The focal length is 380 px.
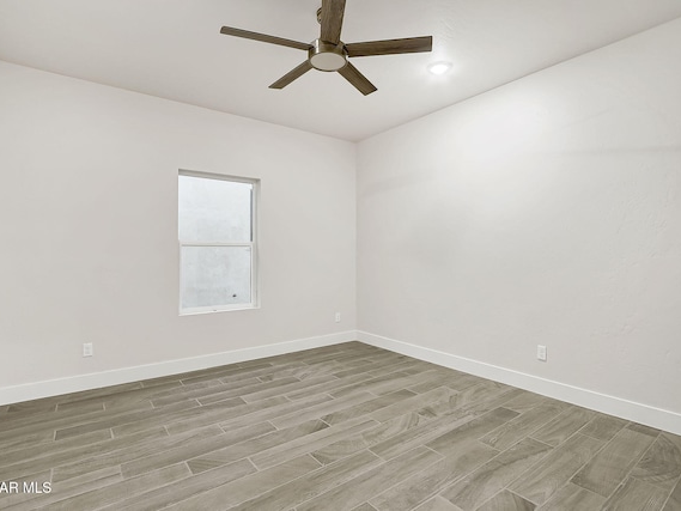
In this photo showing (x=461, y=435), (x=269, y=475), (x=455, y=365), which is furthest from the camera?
(x=455, y=365)

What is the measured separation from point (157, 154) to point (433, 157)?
284 cm

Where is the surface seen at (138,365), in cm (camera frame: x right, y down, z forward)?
(-190, 104, 360)

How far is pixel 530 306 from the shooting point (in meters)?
3.25

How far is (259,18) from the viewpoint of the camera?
2489mm

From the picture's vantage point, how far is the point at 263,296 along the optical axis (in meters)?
4.39

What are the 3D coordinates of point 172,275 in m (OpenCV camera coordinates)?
(-1.67, 0.20, 3.80)

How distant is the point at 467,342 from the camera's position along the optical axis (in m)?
3.75

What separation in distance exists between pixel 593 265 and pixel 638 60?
4.86 feet

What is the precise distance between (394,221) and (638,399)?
2.86m

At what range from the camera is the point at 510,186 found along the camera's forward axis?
3.39m

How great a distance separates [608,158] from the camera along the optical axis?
2746 millimetres

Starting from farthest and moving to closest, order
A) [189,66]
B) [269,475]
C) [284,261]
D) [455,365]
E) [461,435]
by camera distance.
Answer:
[284,261] > [455,365] > [189,66] > [461,435] > [269,475]

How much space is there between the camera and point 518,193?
3.33 m

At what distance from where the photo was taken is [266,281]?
4.41 meters

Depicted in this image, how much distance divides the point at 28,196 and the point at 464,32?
3.64 metres

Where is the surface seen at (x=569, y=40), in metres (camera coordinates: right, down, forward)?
(1.66, -1.56, 2.69)

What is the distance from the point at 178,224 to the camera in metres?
3.95

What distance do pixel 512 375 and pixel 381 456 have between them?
175 cm

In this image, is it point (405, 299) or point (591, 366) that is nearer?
point (591, 366)

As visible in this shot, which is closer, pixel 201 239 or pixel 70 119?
pixel 70 119

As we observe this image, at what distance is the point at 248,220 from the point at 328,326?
5.54ft

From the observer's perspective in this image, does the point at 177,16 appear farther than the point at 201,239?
No
